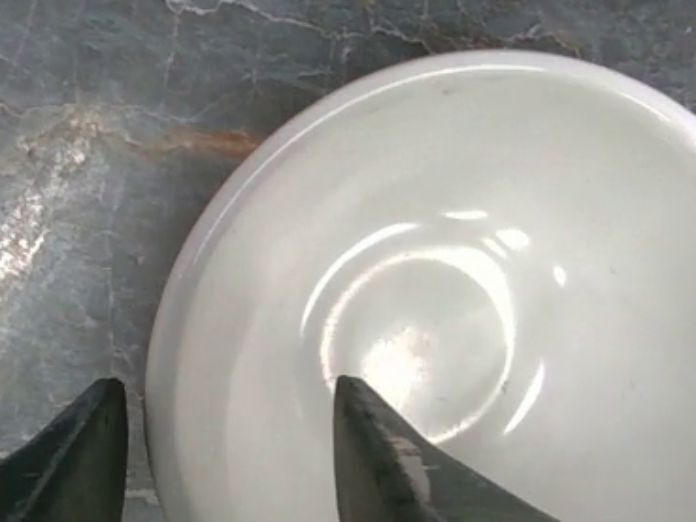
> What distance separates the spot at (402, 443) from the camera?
About 10.9 centimeters
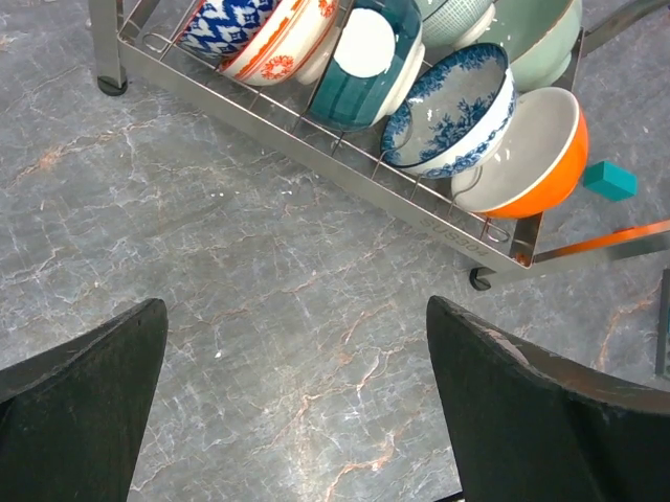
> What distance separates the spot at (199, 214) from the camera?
About 36.6 centimeters
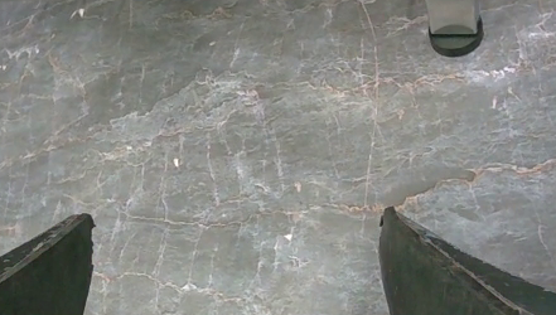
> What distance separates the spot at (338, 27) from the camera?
About 28.7 centimeters
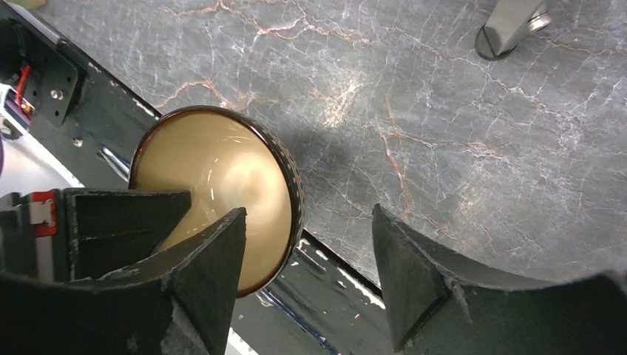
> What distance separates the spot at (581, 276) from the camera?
About 19.1 centimeters
